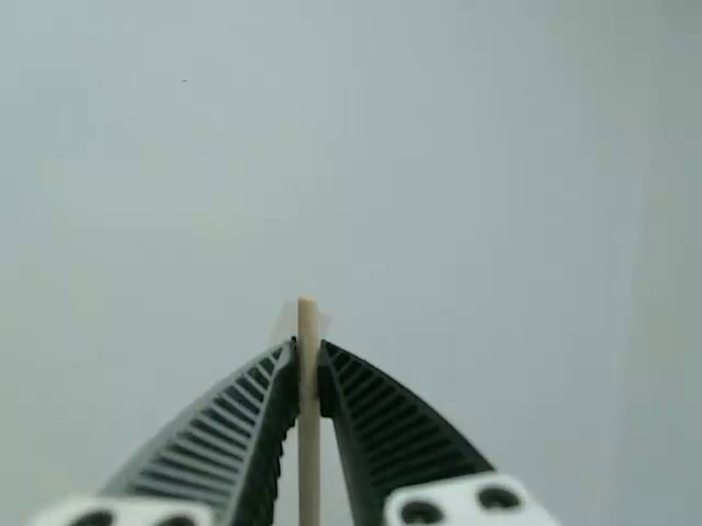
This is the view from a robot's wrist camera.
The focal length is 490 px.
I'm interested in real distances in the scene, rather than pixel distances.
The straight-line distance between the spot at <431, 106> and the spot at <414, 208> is 97 millimeters.
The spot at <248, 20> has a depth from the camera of 419 millimeters.
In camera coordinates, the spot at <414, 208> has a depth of 475 millimeters.
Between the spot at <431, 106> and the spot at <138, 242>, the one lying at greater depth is the spot at <431, 106>.
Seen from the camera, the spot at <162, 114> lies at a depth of 399 millimeters.
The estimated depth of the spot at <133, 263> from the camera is 400 millimeters.
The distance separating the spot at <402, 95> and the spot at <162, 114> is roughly 211 millimeters.
